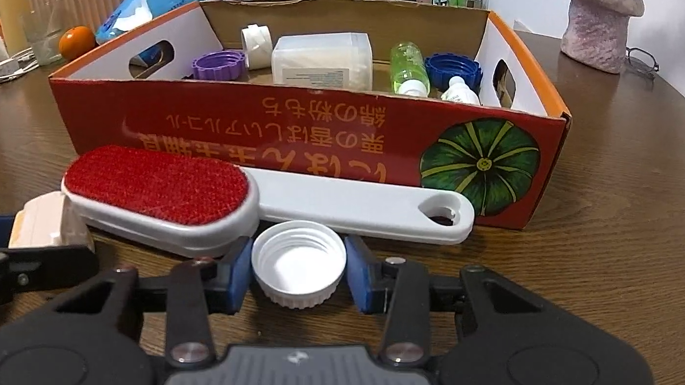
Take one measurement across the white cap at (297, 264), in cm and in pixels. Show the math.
True size: about 3.6 cm
Edge pixels: (287, 307), (308, 221)
Size in pixels = sqrt((308 - 287)^2 + (307 - 221)^2) = 89 px
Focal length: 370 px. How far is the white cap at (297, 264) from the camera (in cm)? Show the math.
Depth = focal length * true size / size in pixels = 370 * 3.6 / 89 = 15.0 cm
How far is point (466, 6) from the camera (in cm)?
166.6
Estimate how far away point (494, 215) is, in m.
0.171
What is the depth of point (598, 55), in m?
0.362
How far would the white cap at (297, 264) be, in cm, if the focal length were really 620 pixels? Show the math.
Depth = focal length * true size / size in pixels = 620 * 3.6 / 89 = 25.1 cm
